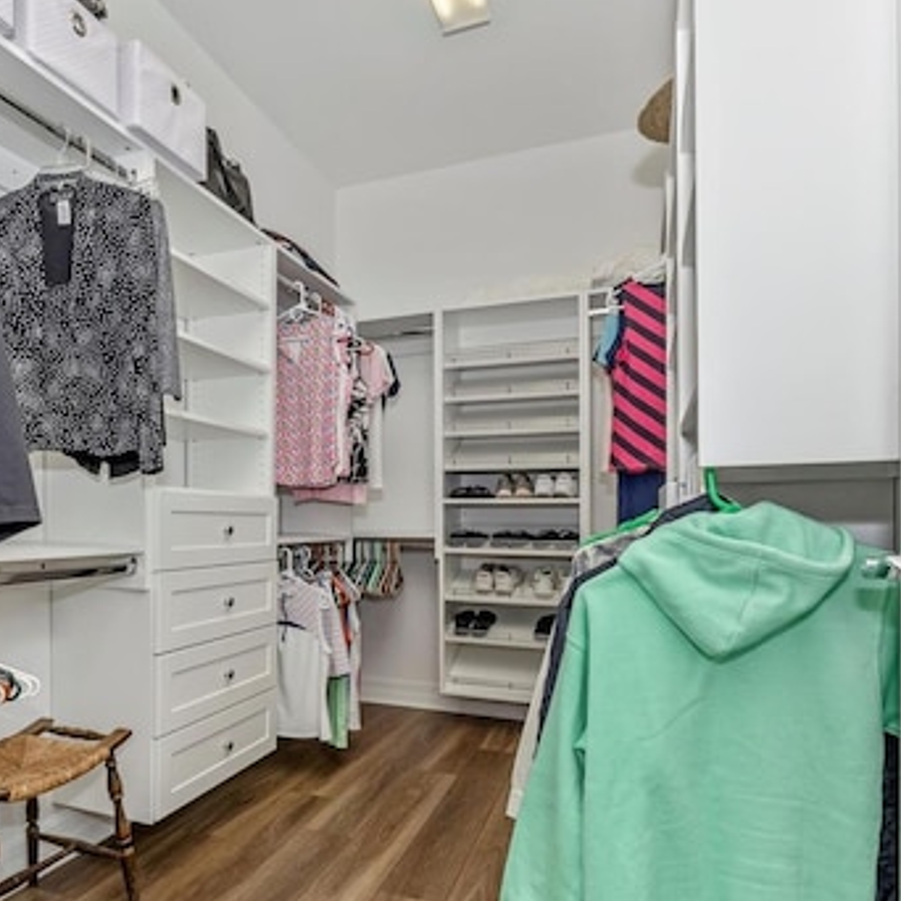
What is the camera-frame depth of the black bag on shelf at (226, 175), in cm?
238.2
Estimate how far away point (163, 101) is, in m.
1.87
